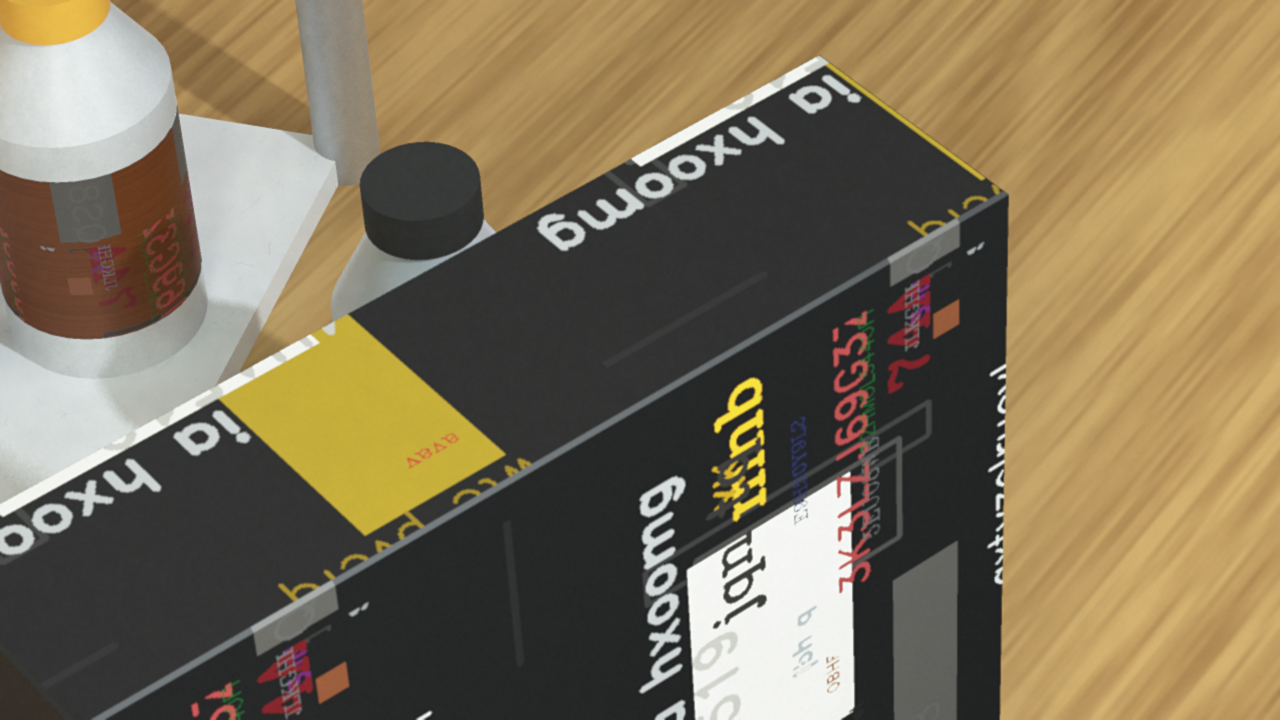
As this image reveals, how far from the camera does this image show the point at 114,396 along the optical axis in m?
1.168

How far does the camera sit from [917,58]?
127.3 cm

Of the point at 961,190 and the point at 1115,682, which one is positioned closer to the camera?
the point at 961,190

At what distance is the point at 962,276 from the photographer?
2.642 ft

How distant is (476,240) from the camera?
1.051 m

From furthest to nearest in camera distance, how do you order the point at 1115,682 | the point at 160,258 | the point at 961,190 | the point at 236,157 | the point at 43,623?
the point at 236,157 → the point at 160,258 → the point at 1115,682 → the point at 961,190 → the point at 43,623

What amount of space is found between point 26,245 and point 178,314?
51 mm

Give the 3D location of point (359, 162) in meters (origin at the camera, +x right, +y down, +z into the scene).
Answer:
(-0.082, -0.058, 1.238)

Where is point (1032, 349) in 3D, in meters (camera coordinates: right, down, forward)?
(0.110, -0.003, 1.177)

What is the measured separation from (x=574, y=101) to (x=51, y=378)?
0.623ft

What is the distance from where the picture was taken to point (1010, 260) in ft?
3.952

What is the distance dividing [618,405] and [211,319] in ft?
1.452

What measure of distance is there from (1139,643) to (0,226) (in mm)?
328

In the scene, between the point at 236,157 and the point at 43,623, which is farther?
the point at 236,157

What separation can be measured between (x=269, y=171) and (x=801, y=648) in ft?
1.427

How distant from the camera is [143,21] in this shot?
130.4 cm

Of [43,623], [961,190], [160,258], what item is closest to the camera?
[43,623]

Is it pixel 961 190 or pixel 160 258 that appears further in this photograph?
pixel 160 258

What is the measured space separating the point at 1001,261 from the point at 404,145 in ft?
0.910

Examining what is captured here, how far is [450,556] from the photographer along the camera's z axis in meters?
0.750

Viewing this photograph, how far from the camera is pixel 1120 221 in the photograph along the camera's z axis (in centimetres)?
121.5

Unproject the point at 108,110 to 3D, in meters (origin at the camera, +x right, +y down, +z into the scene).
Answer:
(-0.141, -0.066, 1.117)

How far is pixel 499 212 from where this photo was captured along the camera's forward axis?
1.230 m
